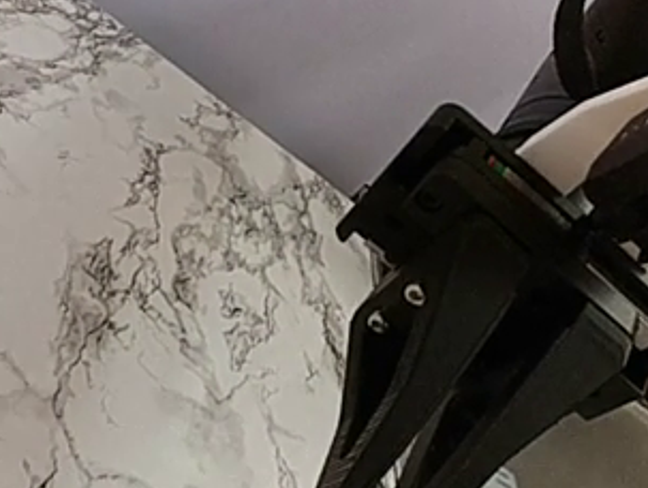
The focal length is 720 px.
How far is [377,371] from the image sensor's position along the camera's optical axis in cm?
19.7

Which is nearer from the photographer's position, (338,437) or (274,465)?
(338,437)

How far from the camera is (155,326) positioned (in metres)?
0.37

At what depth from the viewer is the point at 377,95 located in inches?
27.73

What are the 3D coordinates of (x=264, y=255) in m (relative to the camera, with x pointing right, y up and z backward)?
(-0.042, -0.008, -0.508)

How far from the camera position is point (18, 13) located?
1.631ft

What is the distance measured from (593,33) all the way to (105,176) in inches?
12.33

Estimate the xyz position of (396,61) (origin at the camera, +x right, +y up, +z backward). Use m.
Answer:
(0.071, 0.178, -0.688)

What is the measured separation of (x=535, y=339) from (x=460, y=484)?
4.5 centimetres

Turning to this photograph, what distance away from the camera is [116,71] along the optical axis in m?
0.55

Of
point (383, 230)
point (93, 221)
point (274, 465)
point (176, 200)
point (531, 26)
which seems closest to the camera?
point (383, 230)

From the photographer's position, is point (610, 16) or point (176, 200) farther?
point (176, 200)

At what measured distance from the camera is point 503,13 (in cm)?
66.4

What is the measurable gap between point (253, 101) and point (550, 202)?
1.819ft

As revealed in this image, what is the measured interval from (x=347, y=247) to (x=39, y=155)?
29.6 centimetres

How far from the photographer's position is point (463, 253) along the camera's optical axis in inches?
6.83

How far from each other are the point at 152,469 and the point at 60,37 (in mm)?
363

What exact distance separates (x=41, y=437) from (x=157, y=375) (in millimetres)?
84

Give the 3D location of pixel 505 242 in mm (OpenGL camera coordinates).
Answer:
(46, 0, -177)

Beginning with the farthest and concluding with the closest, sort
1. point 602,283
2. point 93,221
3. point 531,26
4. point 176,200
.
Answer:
point 531,26, point 176,200, point 93,221, point 602,283

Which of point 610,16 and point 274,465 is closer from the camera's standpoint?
point 610,16

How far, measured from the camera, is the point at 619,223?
157 mm

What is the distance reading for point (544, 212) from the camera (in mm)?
183
